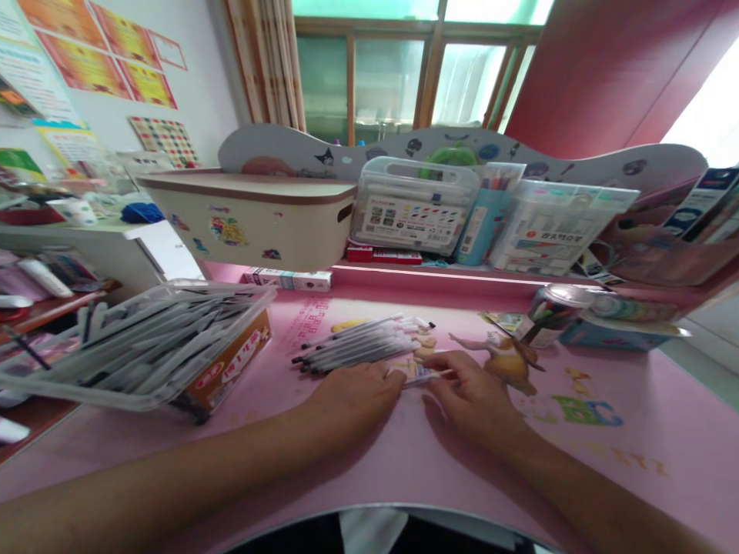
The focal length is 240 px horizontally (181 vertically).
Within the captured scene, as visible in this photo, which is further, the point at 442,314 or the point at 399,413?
the point at 442,314

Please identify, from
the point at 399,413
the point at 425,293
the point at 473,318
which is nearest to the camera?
the point at 399,413

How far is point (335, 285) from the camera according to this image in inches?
21.73

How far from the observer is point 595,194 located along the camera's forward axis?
0.849 feet

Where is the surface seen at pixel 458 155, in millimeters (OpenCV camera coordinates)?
(127, -230, 331)

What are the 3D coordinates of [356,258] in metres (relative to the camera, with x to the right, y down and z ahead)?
(-0.020, -0.039, 0.374)

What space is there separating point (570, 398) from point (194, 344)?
1.490 ft

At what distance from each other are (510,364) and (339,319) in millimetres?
294

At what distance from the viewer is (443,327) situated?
0.429 m

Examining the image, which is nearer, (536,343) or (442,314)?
(536,343)

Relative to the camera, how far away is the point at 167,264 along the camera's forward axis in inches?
35.09

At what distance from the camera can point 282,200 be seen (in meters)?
0.254

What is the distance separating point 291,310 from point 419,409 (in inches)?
11.80

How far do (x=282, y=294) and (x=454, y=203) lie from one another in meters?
0.405

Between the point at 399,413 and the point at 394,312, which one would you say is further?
the point at 394,312

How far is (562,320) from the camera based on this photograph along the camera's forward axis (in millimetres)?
350

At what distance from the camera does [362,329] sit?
408 mm

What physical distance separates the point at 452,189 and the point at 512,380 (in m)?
0.366

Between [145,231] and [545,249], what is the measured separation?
3.385 feet

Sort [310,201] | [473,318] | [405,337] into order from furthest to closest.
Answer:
[473,318]
[405,337]
[310,201]

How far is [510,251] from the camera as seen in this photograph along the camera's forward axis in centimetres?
32.7

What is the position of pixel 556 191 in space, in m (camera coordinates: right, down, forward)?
(0.223, -0.135, 0.274)

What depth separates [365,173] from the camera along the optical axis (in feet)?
1.057
